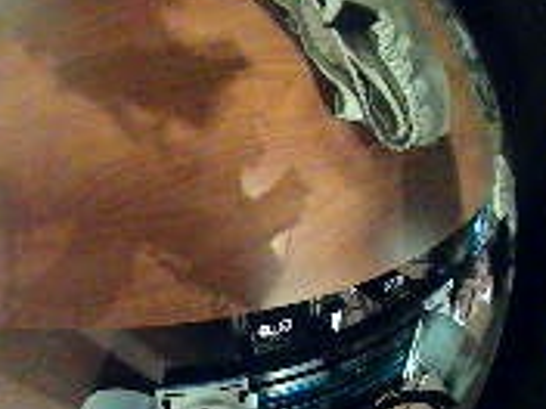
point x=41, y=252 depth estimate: 15cm
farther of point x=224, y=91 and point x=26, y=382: Point x=26, y=382
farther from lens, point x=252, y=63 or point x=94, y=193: Point x=252, y=63
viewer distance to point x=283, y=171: 23cm
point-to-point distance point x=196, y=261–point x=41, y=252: 16cm
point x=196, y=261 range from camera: 20cm
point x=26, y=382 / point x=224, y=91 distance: 172cm
